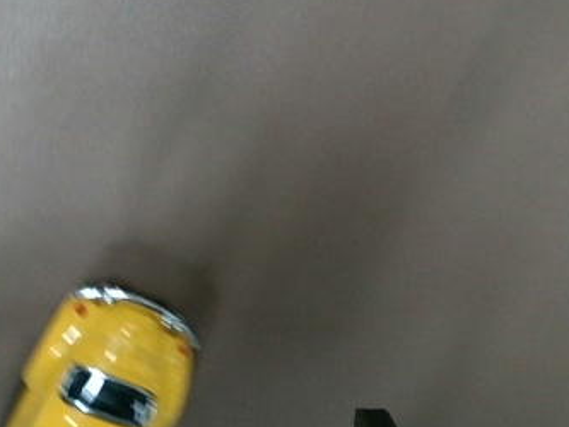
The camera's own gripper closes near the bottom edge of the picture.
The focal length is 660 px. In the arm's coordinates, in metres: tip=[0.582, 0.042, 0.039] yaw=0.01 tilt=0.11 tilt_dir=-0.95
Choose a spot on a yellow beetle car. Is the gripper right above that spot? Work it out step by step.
Yellow beetle car: at (108, 368)
Where the gripper would land: (161, 404)
Error right in the picture ≈ -0.014 m
Error up in the picture ≈ 0.011 m
Picture right, in the arm's axes = (cos(yaw), sin(yaw)) = (cos(0.01), sin(0.01)) = (1.000, 0.010)
Picture up, in the arm's axes = (-sin(yaw), cos(yaw)) = (-0.010, 1.000)
Move = error right × picture right + error up × picture up = -0.014 × (1.000, 0.010) + 0.011 × (-0.010, 1.000) = (-0.014, 0.011) m
Goal = tip + move = (0.582, 0.042) + (-0.014, 0.011) = (0.568, 0.053) m
Distance to move = √((-0.014)² + 0.011²) = 0.018 m
Lined up (within 0.02 m)? 0.018 < 0.02, so yes
